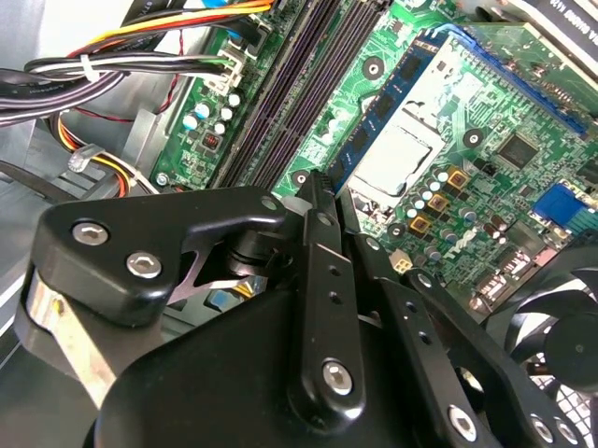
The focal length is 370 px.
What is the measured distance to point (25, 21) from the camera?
0.194 m

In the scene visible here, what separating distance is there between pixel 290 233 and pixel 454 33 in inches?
5.64

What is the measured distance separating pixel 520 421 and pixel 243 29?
16.6cm

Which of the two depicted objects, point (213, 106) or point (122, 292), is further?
point (213, 106)

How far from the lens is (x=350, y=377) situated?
6.8 cm

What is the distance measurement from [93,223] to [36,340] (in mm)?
29

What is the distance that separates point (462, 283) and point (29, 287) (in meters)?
0.268

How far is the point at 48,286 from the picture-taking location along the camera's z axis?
0.073m

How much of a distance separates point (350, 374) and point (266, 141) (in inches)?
6.47

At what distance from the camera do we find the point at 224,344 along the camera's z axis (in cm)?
7.1

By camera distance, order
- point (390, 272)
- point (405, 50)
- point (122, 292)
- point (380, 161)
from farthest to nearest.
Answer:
point (380, 161) → point (405, 50) → point (390, 272) → point (122, 292)

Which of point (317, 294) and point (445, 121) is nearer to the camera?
point (317, 294)

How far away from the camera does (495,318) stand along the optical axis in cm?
21.8

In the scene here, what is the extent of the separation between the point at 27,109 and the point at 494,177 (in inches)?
9.76

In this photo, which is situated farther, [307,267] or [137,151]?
[137,151]

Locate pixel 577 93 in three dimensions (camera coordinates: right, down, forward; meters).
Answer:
(0.119, -0.054, 0.155)

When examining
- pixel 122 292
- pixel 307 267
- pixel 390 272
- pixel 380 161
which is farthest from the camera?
pixel 380 161

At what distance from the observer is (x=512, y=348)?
0.680ft

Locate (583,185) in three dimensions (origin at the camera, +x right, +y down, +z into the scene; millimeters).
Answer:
(181, -23, 232)

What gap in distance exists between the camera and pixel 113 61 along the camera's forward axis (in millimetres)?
144

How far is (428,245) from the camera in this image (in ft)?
0.838

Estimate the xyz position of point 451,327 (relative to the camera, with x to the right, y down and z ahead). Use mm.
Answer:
(45, 31, 108)

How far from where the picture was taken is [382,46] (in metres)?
0.193
